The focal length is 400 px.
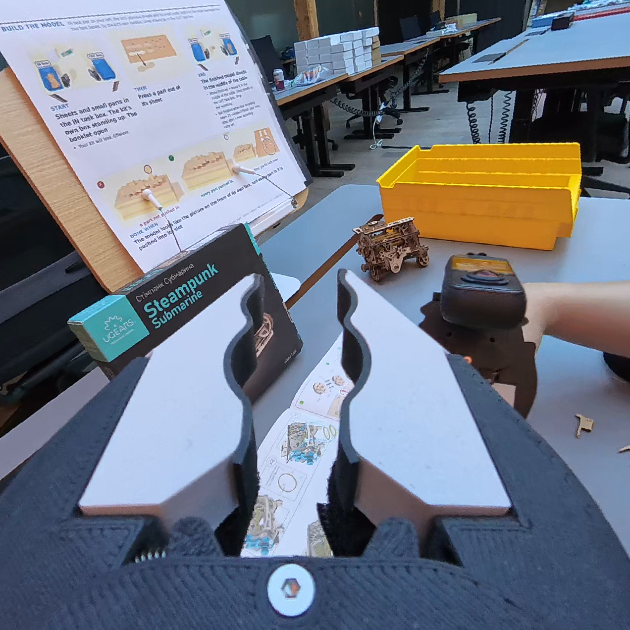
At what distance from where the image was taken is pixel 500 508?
64 millimetres

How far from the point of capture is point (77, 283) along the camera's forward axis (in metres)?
1.227

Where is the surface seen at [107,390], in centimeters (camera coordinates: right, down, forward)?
(-4.5, 1.6, 8.4)

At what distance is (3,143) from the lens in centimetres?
32.3

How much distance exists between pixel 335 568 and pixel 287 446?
0.348 m

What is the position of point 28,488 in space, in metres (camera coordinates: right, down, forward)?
(-0.048, 0.029, 0.065)

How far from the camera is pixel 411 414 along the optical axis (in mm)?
80

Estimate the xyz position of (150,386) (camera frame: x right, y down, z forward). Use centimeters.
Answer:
(-3.6, 1.5, 8.5)

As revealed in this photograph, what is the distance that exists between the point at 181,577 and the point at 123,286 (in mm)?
377

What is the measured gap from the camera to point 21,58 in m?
0.329

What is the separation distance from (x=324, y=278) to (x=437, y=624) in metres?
0.601

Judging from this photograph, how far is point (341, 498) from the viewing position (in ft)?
0.261

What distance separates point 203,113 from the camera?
46.0cm

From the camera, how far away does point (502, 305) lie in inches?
8.73

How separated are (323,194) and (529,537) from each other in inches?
127.07

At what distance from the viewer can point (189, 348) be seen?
9.6 centimetres

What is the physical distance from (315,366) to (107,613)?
17.04 inches
